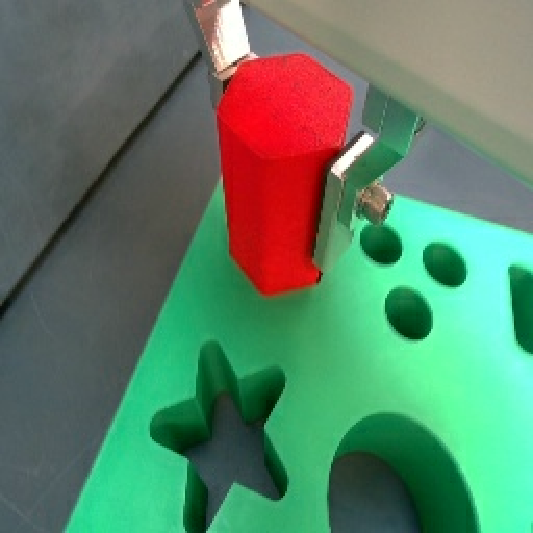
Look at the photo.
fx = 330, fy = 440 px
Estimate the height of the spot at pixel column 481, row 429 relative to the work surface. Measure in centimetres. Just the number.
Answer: 4.1
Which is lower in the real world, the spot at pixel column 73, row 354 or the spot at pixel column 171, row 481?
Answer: spot at pixel column 73, row 354
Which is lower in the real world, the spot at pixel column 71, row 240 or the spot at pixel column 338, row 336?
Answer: spot at pixel column 71, row 240
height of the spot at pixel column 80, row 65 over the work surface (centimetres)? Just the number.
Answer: 5.0
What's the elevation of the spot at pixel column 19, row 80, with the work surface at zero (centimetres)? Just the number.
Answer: 6.2
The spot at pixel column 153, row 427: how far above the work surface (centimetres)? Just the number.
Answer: 4.1
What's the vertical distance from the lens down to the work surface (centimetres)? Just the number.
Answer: 18.0
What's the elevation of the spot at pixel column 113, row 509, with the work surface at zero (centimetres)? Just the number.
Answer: 4.4
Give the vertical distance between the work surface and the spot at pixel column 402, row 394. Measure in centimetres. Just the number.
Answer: 4.7
